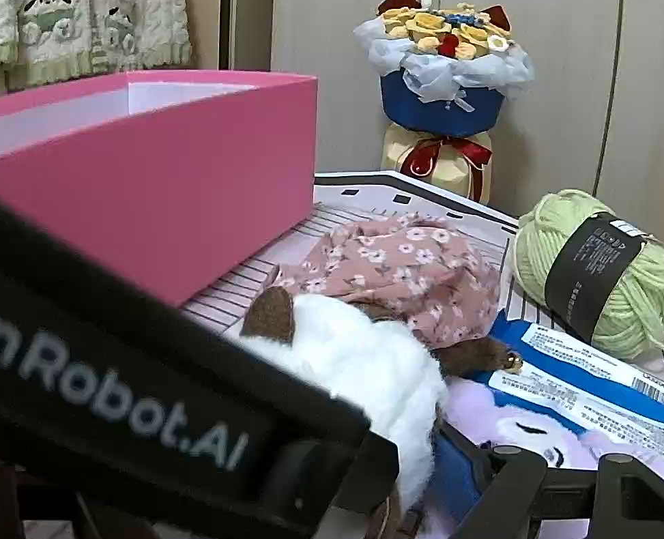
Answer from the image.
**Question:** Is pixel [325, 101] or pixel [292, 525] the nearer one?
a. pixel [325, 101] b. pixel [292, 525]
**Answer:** b

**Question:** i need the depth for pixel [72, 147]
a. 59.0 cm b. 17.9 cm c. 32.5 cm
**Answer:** b

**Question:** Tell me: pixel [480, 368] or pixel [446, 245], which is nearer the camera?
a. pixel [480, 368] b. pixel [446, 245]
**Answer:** b

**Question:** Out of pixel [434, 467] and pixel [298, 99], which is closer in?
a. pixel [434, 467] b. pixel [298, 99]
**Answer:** a

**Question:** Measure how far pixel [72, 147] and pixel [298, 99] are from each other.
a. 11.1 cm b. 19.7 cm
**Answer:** b

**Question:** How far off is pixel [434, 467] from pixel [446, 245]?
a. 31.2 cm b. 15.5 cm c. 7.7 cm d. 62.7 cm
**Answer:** c

